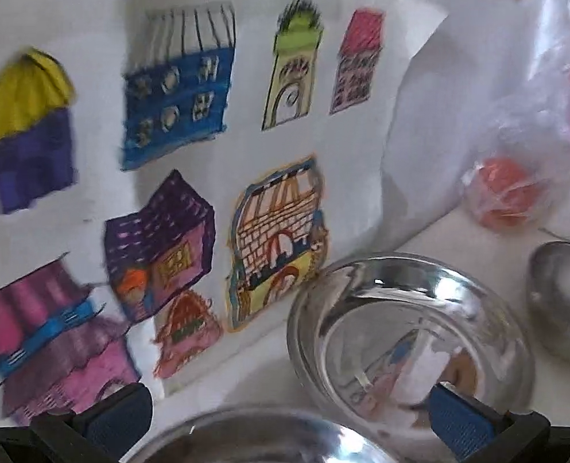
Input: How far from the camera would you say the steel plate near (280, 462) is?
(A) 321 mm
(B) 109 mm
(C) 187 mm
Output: (C) 187 mm
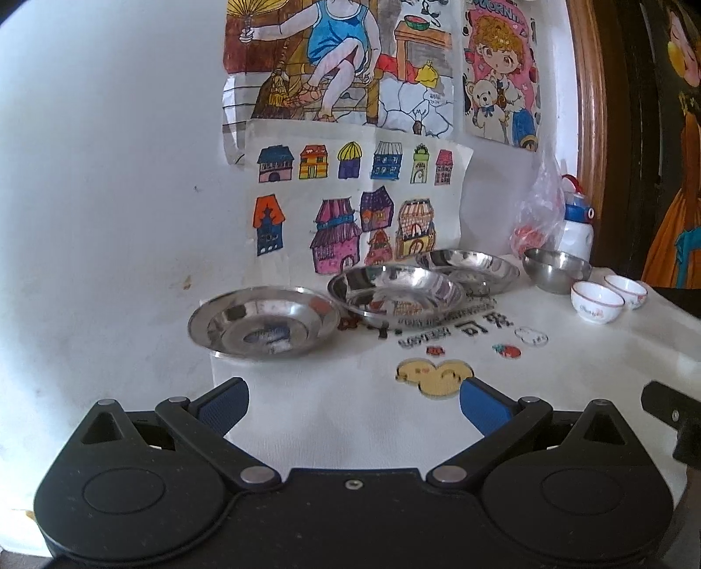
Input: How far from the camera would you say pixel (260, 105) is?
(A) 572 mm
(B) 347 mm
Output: (B) 347 mm
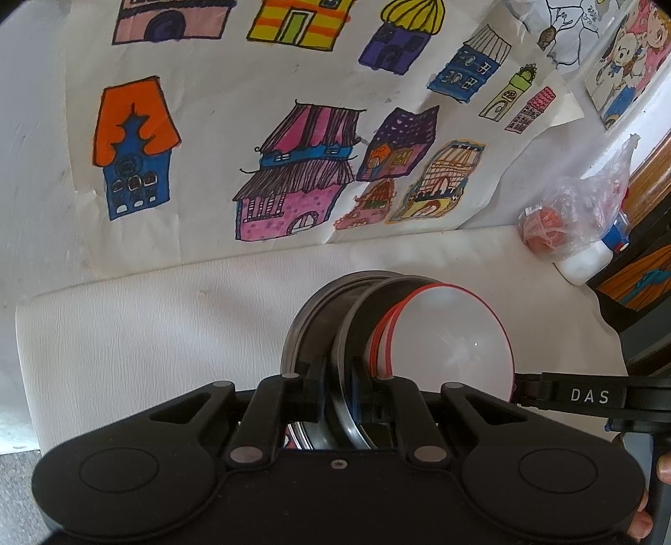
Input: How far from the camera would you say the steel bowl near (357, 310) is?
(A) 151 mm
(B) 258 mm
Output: (A) 151 mm
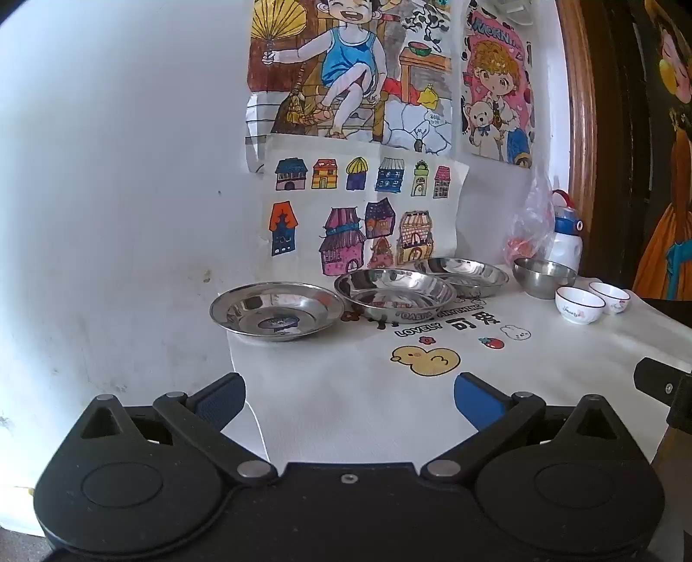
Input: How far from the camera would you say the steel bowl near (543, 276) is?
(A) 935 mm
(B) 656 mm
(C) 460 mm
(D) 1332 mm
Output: (C) 460 mm
